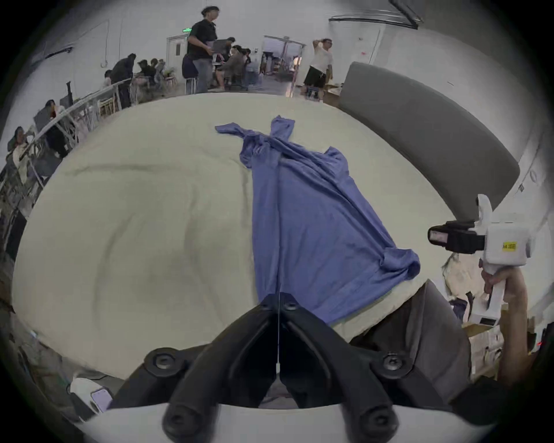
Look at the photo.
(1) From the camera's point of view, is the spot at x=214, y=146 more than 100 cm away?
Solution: No
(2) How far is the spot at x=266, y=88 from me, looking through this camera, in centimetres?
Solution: 398.4 cm
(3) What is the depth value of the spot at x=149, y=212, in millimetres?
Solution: 248 mm
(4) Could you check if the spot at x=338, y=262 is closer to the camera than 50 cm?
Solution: Yes
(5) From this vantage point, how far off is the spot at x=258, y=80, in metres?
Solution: 4.163 m
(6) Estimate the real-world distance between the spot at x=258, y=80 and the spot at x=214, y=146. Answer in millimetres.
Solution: 5922 mm
